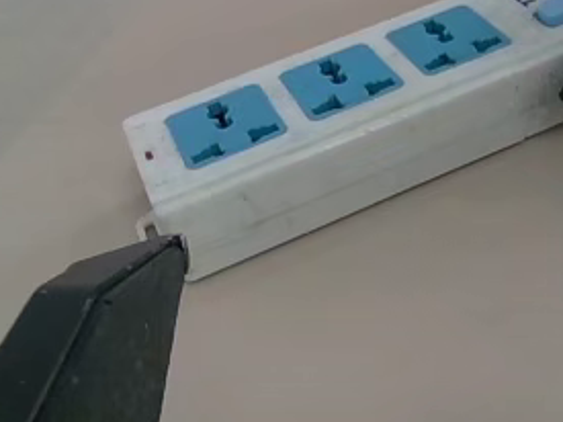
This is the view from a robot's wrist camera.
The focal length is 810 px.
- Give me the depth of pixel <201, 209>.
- about 25.8 centimeters
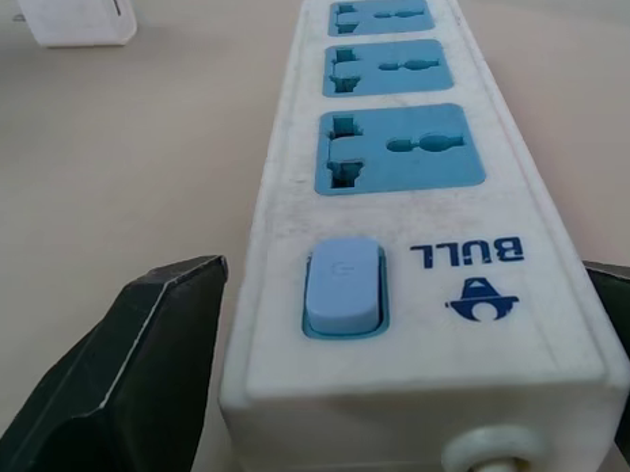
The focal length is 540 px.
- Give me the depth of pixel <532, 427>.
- about 7.1 centimeters
